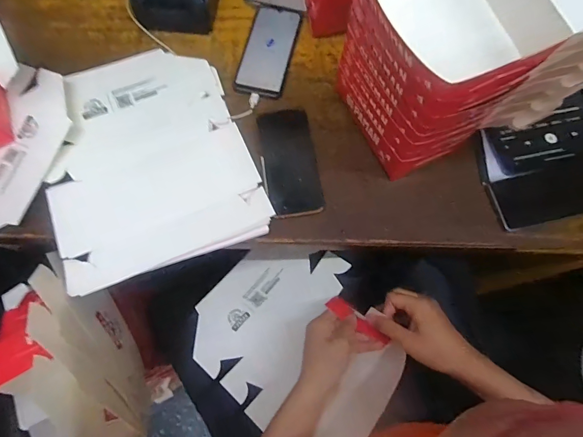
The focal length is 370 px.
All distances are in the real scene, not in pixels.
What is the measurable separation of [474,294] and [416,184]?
228 millimetres

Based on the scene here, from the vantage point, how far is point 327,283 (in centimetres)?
62.7

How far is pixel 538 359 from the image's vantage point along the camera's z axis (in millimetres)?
632

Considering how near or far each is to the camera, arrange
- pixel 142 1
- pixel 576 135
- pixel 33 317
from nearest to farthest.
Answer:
pixel 33 317 < pixel 576 135 < pixel 142 1

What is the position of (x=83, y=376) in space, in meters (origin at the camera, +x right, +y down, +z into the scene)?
(-0.247, 0.188, 0.423)

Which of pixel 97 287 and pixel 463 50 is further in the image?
pixel 97 287

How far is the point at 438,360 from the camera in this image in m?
0.480

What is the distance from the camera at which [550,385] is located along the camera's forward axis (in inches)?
24.59

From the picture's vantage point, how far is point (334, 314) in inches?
21.51

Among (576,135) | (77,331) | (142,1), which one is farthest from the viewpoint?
(142,1)

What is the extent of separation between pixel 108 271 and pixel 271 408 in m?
0.309

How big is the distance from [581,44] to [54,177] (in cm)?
63.9

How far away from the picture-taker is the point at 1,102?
543 millimetres

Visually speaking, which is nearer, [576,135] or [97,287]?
[97,287]

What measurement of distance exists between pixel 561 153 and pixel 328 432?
502mm

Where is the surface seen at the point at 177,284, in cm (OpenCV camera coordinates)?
(-20.2, 11.7, 64.0)

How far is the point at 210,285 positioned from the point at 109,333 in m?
0.188

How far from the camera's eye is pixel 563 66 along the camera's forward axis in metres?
0.376

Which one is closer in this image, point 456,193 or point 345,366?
point 345,366

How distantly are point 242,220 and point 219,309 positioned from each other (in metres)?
0.200

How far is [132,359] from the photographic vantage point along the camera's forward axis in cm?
54.5

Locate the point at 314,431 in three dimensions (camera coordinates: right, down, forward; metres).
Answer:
(0.029, 0.279, 0.480)

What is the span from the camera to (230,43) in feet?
2.069
